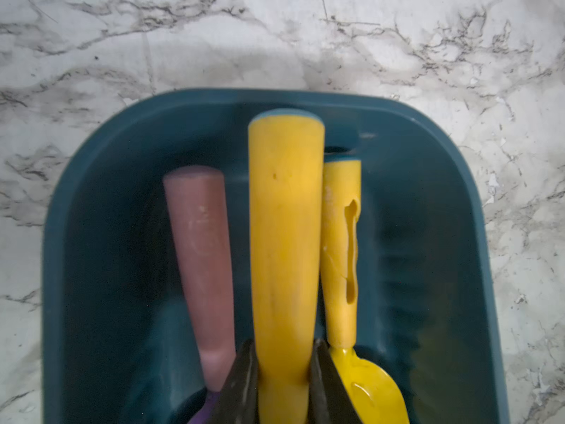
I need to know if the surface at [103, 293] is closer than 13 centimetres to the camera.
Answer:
yes
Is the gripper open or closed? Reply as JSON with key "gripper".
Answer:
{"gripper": "closed"}
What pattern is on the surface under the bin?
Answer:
White marble with grey veins
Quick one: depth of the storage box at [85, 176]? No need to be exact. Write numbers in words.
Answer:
seven centimetres
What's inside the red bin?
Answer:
The bin is dark teal, not red, and it holds pink and yellow handled items.
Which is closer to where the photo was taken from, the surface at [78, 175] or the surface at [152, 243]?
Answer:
the surface at [78, 175]
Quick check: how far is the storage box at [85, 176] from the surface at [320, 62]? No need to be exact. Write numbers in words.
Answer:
sixteen centimetres
